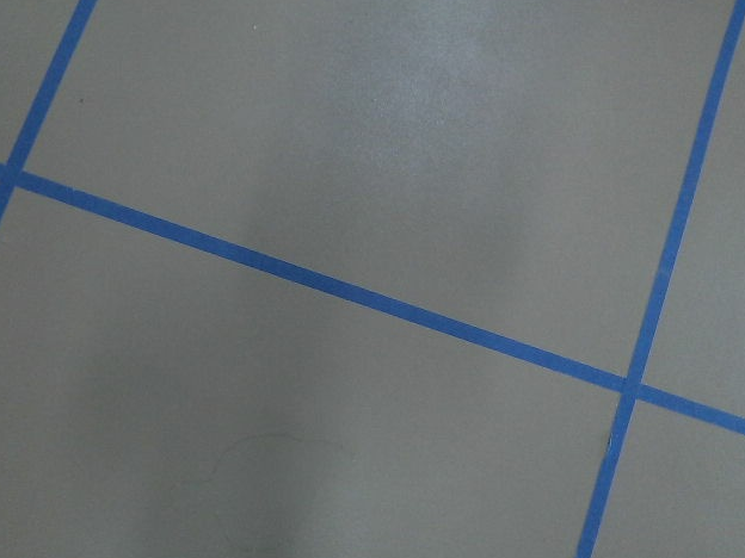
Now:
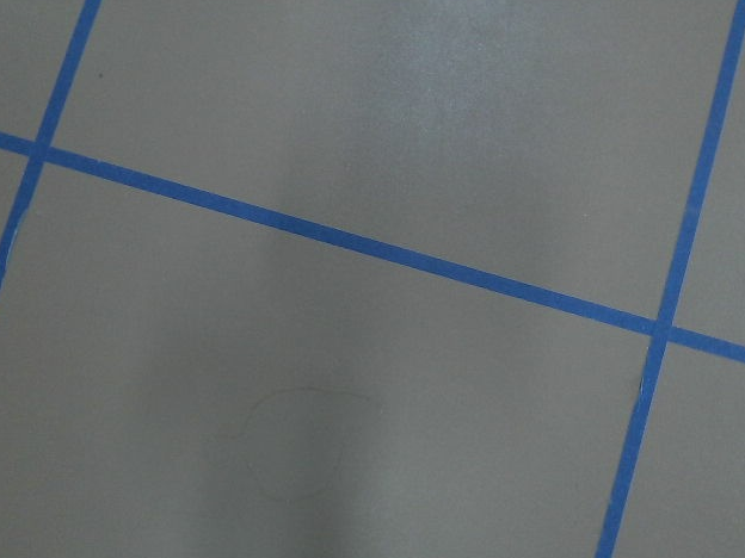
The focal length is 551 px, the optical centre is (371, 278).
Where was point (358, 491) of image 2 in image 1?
[326, 542]
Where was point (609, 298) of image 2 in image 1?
[582, 354]
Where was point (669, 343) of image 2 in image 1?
[637, 401]
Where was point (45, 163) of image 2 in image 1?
[16, 188]
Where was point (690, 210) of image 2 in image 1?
[662, 271]
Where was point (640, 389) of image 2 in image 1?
[608, 445]
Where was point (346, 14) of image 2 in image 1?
[338, 58]
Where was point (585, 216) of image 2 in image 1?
[563, 272]
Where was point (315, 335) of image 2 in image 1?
[290, 380]
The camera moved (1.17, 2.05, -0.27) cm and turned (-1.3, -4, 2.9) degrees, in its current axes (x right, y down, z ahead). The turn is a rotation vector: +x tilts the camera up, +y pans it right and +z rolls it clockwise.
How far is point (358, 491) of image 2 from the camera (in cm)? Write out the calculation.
In image 1: (326, 542)
Lens distortion: small
Without the rotation = (326, 542) rotated by (1.3, 4, -2.9) degrees = (378, 527)
Disparity in y = 527 - 491 = 36 px
Pixels from centre = 527 - 278 = 249 px
Depth = (focal length * move down - pixels from centre * move ahead) / disparity = (551 * 2.05 - 249 * (-0.27)) / 36 = (1129.55 - (-67.23)) / 36 = 1196.78 / 36 = 33.2 cm
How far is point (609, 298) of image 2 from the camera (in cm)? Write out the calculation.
In image 1: (582, 354)
Lens distortion: small
Without the rotation = (582, 354) rotated by (1.3, 4, -2.9) degrees = (630, 331)
Disparity in y = 331 - 298 = 33 px
Pixels from centre = 331 - 278 = 53 px
Depth = (focal length * move down - pixels from centre * move ahead) / disparity = (551 * 2.05 - 53 * (-0.27)) / 33 = (1129.55 - (-14.31)) / 33 = 1143.86 / 33 = 34.7 cm
